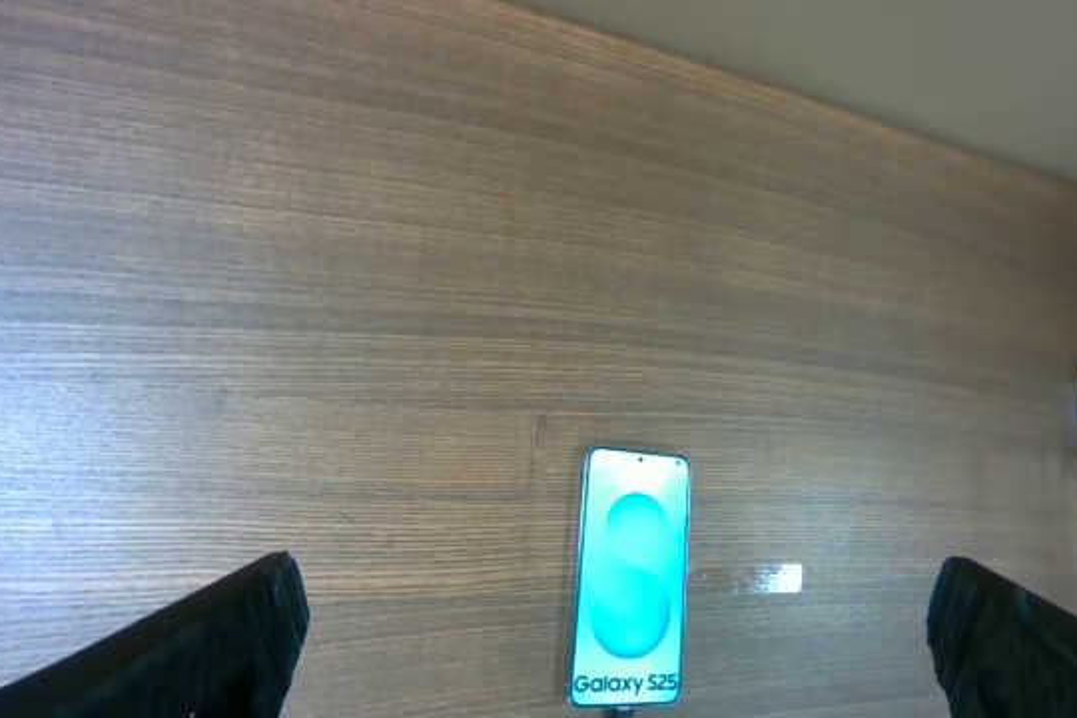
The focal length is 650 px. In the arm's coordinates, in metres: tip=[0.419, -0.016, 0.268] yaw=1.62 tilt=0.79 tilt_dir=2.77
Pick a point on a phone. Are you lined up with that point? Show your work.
Phone: at (633, 551)
Going straight down, the gripper lands at: (424, 541)
Error right in the picture ≈ 0.119 m
Error up in the picture ≈ -0.005 m
Picture right, in the arm's axes = (cos(yaw), sin(yaw)) = (cos(1.62), sin(1.62)) = (-0.049, 0.999)
Picture up, in the arm's axes = (-sin(yaw), cos(yaw)) = (-0.999, -0.049)
Move = error right * picture right + error up * picture up = 0.119 * (-0.049, 0.999) + (-0.005) * (-0.999, -0.049) = (-0.001, 0.119) m
New position = tip + move = (0.419, -0.016) + (-0.001, 0.119) = (0.418, 0.103) m
Length of the move = sqrt((-0.001)^2 + 0.119^2) = 0.119 m
Lined up (within 0.02 m)? 0.119 >= 0.02, so no
